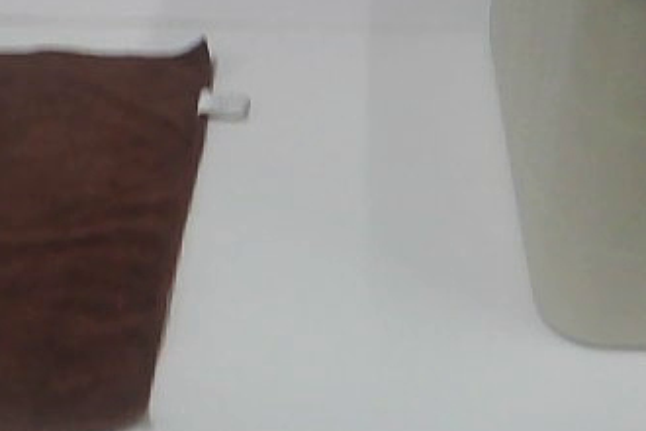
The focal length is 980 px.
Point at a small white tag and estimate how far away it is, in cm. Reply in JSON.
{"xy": [226, 106], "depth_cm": 64.4}
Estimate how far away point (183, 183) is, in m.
0.589
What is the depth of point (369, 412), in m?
0.464
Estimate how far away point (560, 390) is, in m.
0.470
